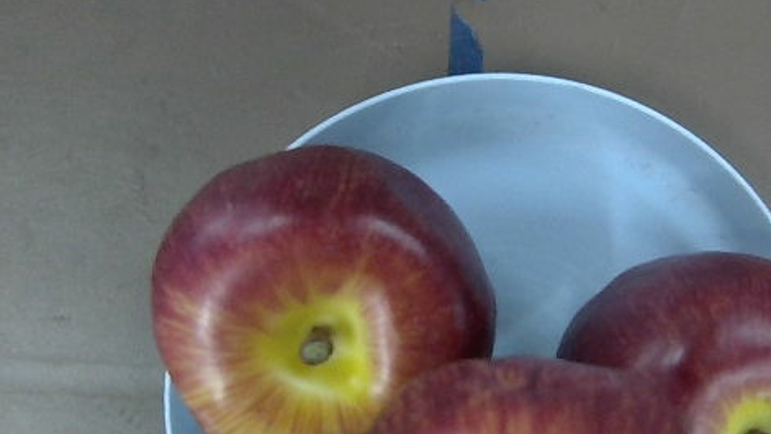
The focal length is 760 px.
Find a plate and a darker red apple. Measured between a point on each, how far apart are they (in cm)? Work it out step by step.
Plate: at (575, 185), depth ≈ 21.7 cm
Darker red apple: at (316, 279), depth ≈ 15.3 cm
Gap in the image plane ≈ 6.5 cm
Depth gap = 21.7 - 15.3 = 6.4 cm
Total distance = sqrt(gap in the image plane^2 + depth gap^2) = sqrt(6.5^2 + 6.4^2) = 9.1 cm
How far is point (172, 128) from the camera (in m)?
0.217
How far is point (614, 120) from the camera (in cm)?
20.5
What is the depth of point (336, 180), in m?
0.159
